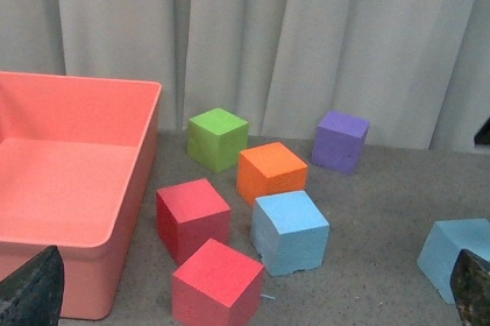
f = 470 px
> How wide is the purple cube located at (342, 132) where the fingers would close on it, in cm? Reply in plain English.
That'd be about 6.4 centimeters.
